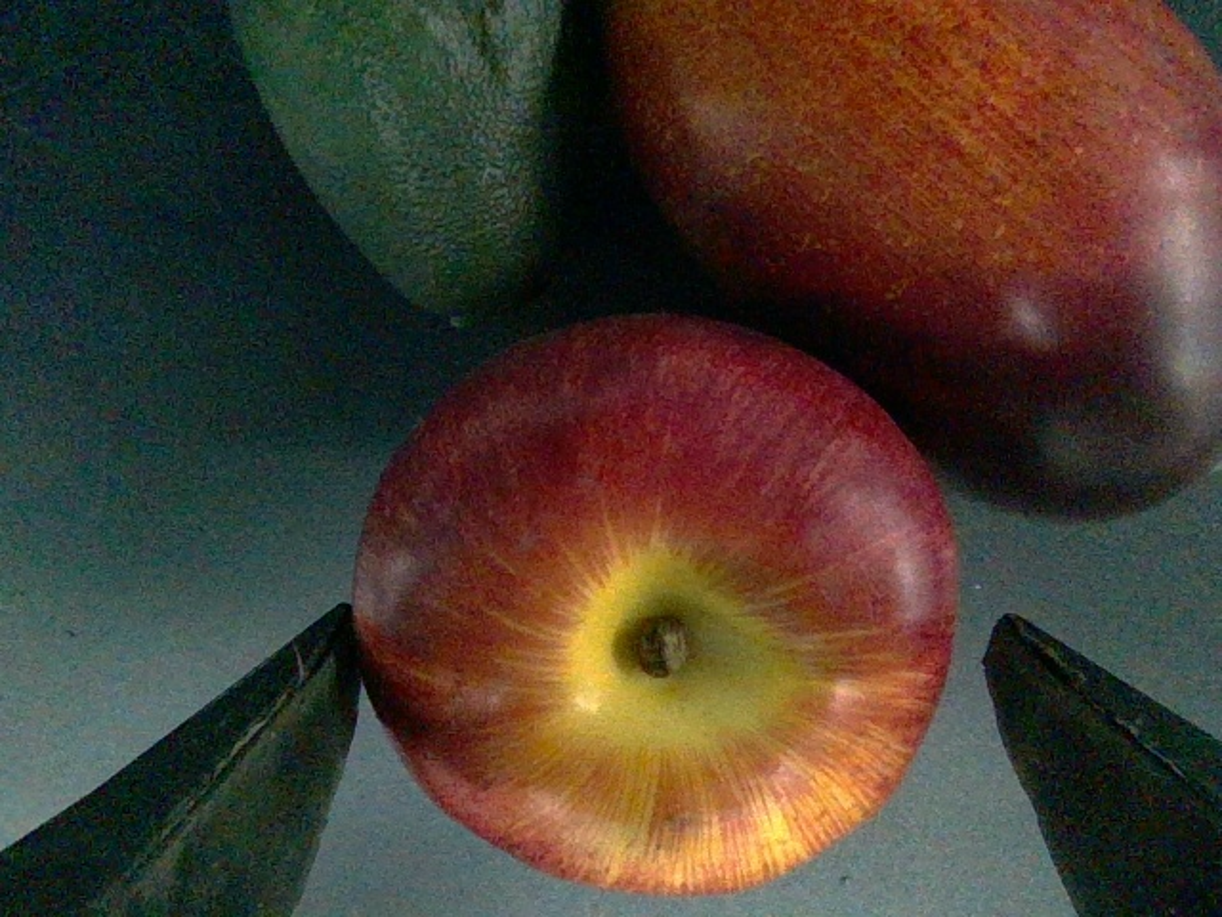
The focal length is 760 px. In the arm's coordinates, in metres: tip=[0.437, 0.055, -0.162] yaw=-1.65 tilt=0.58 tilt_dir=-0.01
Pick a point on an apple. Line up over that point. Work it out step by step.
Apple: at (659, 602)
Where the gripper would land: (670, 637)
Gap right in the image ≈ -0.003 m
Gap up in the image ≈ 0.007 m
Image right, in the arm's axes = (cos(yaw), sin(yaw)) = (cos(-1.65), sin(-1.65)) = (-0.079, -0.997)
Image up, in the arm's axes = (-sin(yaw), cos(yaw)) = (0.997, -0.079)
Move = gap right · image right + gap up · image up = -0.003 · (-0.079, -0.997) + 0.007 · (0.997, -0.079) = (0.007, 0.002) m
Target = tip + move = (0.437, 0.055) + (0.007, 0.002) = (0.444, 0.057) m
Length of the move = √(0.007² + 0.002²) = 0.007 m
Lined up to begin with (within 0.02 m)? 0.007 < 0.02, so yes
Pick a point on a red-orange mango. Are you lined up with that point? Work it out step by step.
Red-orange mango: at (917, 213)
Where the gripper would land: (670, 637)
Gap right in the image ≈ 0.027 m
Gap up in the image ≈ 0.052 m
Image right, in the arm's axes = (cos(yaw), sin(yaw)) = (cos(-1.65), sin(-1.65)) = (-0.079, -0.997)
Image up, in the arm's axes = (-sin(yaw), cos(yaw)) = (0.997, -0.079)
Move = gap right · image right + gap up · image up = 0.027 · (-0.079, -0.997) + 0.052 · (0.997, -0.079) = (0.050, -0.031) m
Target = tip + move = (0.437, 0.055) + (0.050, -0.031) = (0.487, 0.024) m
Length of the move = √(0.050² + (-0.031)²) = 0.059 m
Lined up (within 0.02 m)? 0.059 ≥ 0.02, so no
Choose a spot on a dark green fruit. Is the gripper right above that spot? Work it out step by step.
Dark green fruit: at (411, 134)
Where the gripper would land: (670, 637)
Gap right in the image ≈ -0.035 m
Gap up in the image ≈ 0.064 m
Image right, in the arm's axes = (cos(yaw), sin(yaw)) = (cos(-1.65), sin(-1.65)) = (-0.079, -0.997)
Image up, in the arm's axes = (-sin(yaw), cos(yaw)) = (0.997, -0.079)
Move = gap right · image right + gap up · image up = -0.035 · (-0.079, -0.997) + 0.064 · (0.997, -0.079) = (0.067, 0.030) m
Target = tip + move = (0.437, 0.055) + (0.067, 0.030) = (0.504, 0.085) m
Length of the move = √(0.067² + 0.030²) = 0.073 m
Lined up (within 0.02 m)? 0.073 ≥ 0.02, so no
